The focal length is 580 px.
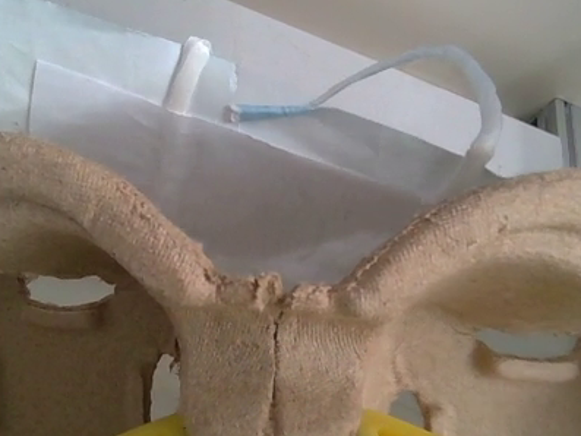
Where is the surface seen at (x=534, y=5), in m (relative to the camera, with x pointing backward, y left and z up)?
(-0.528, -0.219, 0.191)

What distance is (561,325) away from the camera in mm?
101

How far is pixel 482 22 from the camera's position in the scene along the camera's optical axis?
0.551m

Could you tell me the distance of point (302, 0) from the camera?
0.558m

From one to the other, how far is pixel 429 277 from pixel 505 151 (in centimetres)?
51.1

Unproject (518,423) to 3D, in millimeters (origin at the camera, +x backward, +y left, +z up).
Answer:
(-115, -45, -41)

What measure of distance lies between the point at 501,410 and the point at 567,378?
0.054 feet

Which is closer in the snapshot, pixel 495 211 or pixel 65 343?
pixel 495 211

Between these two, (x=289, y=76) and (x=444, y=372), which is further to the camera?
(x=289, y=76)

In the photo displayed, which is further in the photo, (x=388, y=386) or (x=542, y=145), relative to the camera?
(x=542, y=145)

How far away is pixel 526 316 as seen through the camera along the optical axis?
10.1 cm

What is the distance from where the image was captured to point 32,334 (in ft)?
0.371

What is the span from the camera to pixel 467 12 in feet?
1.787

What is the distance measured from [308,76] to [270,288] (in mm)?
449

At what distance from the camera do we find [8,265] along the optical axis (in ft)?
0.317

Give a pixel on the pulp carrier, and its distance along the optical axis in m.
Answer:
(13, 214), 0.082 m

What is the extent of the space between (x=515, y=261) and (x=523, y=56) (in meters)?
0.558

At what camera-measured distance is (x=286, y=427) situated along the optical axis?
2.81 inches
